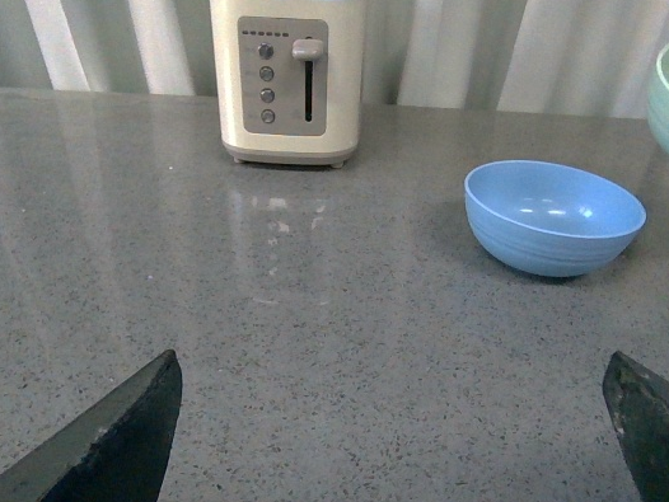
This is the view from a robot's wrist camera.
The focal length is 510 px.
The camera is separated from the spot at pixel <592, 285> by 0.387 m.
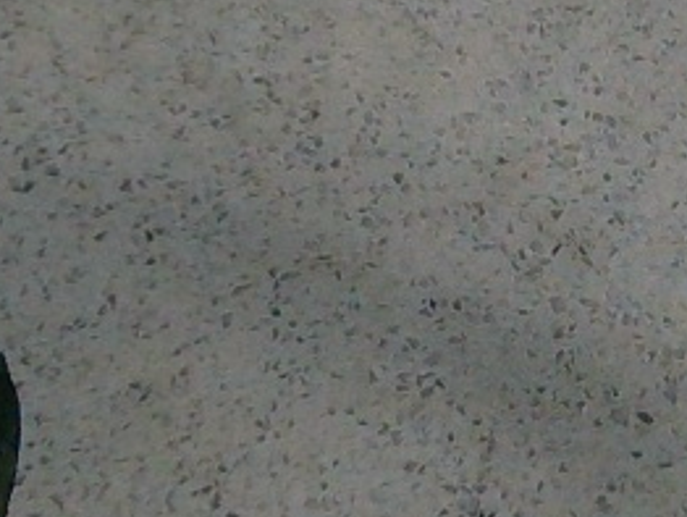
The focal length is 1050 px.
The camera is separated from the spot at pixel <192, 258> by 0.239 m.
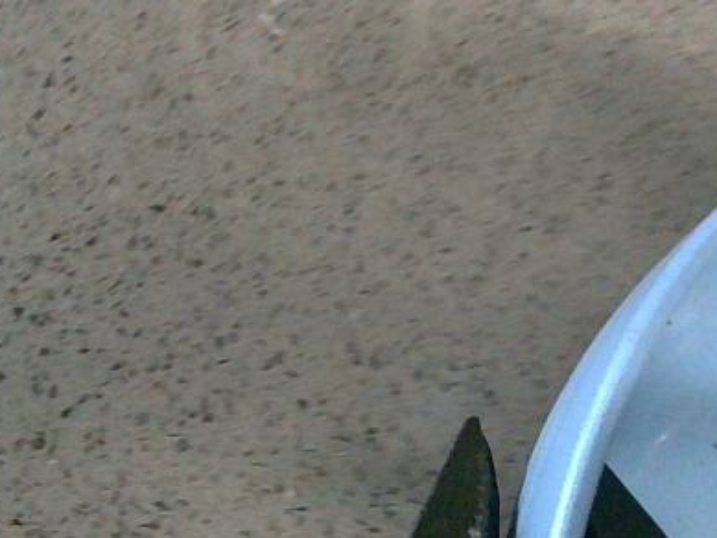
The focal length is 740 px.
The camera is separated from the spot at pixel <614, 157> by 0.190 m.
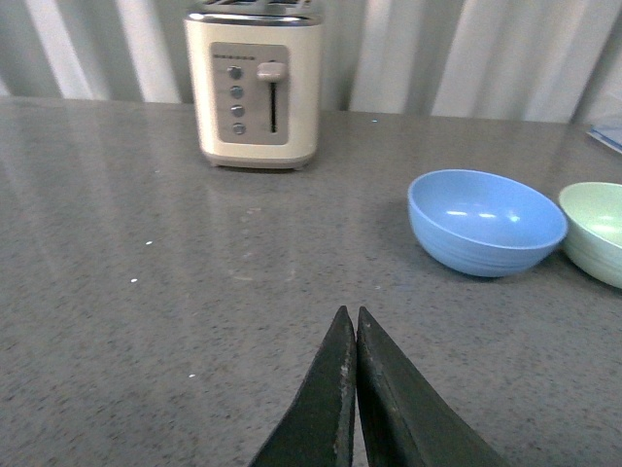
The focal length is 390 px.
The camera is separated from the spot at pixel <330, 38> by 0.671 m.
